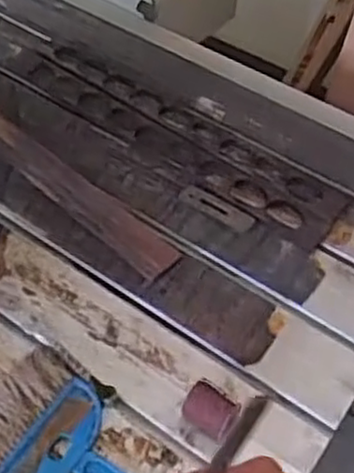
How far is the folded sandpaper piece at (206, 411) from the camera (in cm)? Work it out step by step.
Edges: (186, 396), (231, 425)
Real span ≈ 5.1 cm
Apparent span = √((231 - 186)² + (425 - 396)²) = 54 px
Focal length ≈ 730 px
Depth = focal length × real span / apparent span = 730 × 5.1 / 54 = 68.9 cm
